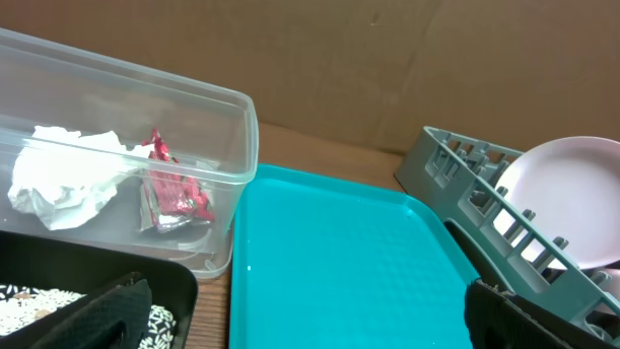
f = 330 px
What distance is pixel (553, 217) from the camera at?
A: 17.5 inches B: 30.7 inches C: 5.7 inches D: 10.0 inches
A: 17.5 inches
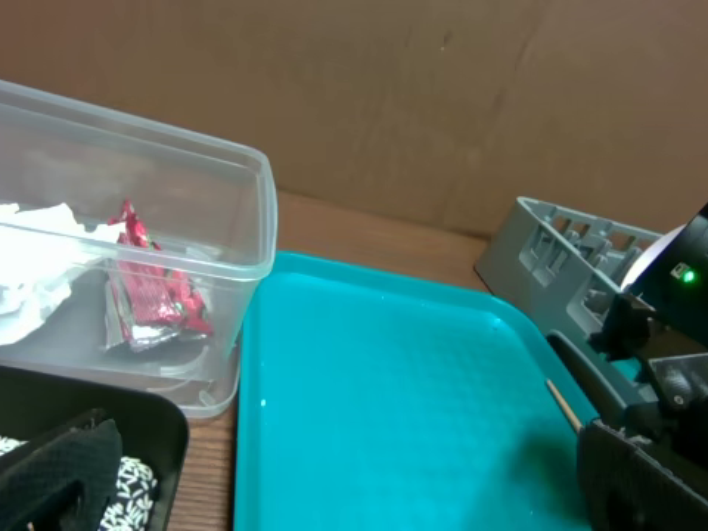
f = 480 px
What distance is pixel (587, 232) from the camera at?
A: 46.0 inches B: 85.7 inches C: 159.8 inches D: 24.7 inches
D: 24.7 inches
